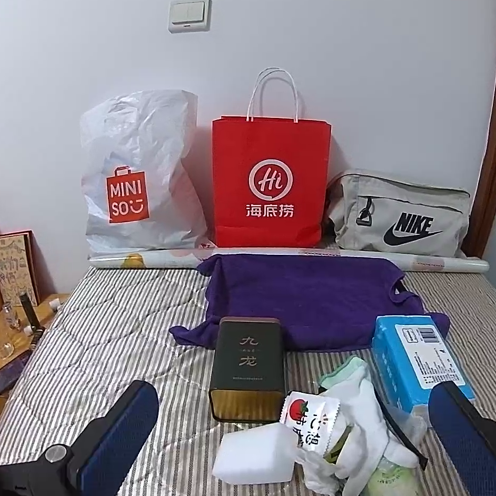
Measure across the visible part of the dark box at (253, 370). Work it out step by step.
True size ~ 7.7 cm
Edges: (213, 369), (283, 371)
Size in the image = sqrt((283 - 213)**2 + (371 - 369)**2) = 70 px
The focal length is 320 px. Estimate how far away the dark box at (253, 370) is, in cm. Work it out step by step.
Distance from the camera = focal length * true size / size in the image = 320 * 7.7 / 70 = 35.2 cm
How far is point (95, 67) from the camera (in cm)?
49.2
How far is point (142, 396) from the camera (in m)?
0.094
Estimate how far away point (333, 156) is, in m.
0.713
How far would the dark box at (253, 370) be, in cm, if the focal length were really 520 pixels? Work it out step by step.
Distance from the camera = focal length * true size / size in the image = 520 * 7.7 / 70 = 57.2 cm
